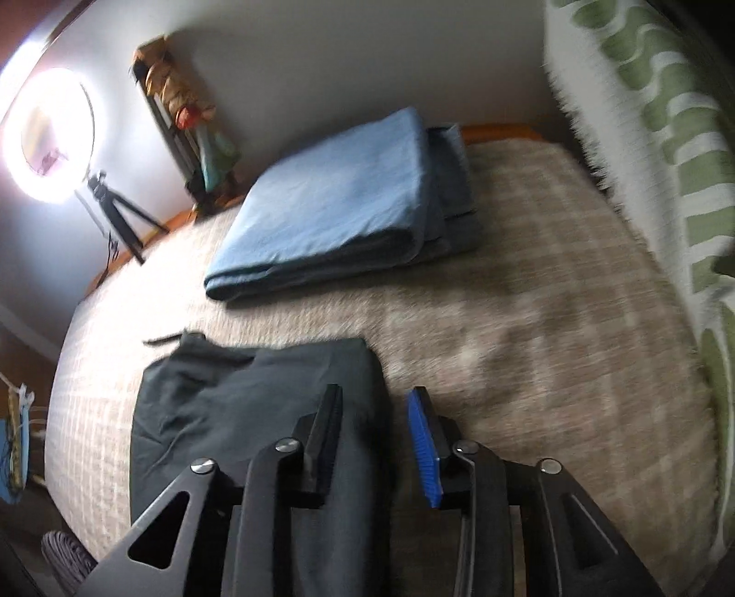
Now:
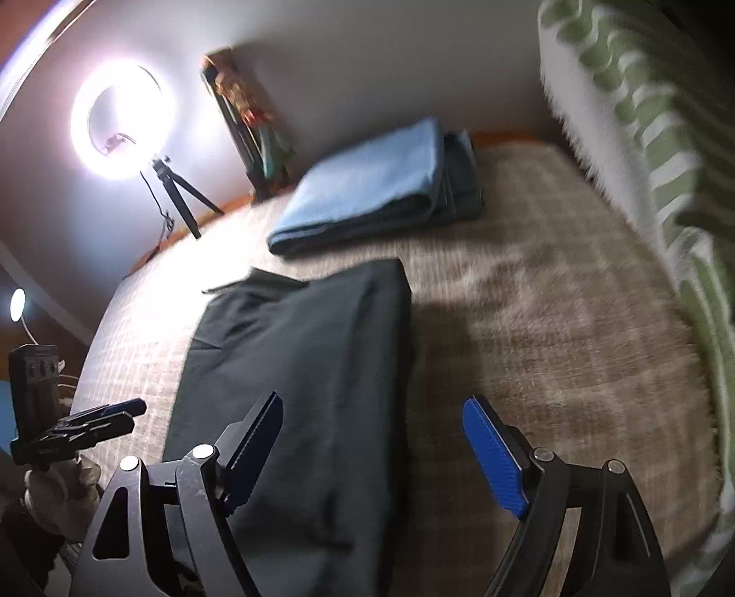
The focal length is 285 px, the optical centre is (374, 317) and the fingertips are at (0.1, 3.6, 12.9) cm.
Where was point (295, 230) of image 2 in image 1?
[234, 273]
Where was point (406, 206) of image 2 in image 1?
[377, 244]
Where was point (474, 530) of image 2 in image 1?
out of view
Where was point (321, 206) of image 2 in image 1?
[267, 238]
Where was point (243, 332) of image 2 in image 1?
[180, 428]
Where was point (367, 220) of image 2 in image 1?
[326, 261]
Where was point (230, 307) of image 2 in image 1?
[163, 390]
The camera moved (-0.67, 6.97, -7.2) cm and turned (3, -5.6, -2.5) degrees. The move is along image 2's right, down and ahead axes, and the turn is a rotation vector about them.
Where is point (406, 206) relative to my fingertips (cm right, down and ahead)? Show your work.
In image 1: (377, 244)
Lens distortion: too large to triangulate
Depth by eye ≈ 26.7 cm
Right of the camera ≈ 3.2 cm
Down from the camera ≈ -11.0 cm
Offset = (right, down, depth) − fingertips = (3.2, -11.0, 26.7) − (0.1, 3.6, 12.9) = (3.1, -14.6, 13.8) cm
Between the fingers? no
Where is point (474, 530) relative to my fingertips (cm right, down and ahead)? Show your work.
In image 1: out of view, so can't triangulate
Depth by eye ≈ 13.3 cm
Right of the camera ≈ 6.3 cm
Down from the camera ≈ 13.4 cm
Offset = (right, down, depth) − fingertips = (6.3, 13.4, 13.3) − (0.1, 3.6, 12.9) = (6.2, 9.8, 0.4) cm
Between the fingers? no
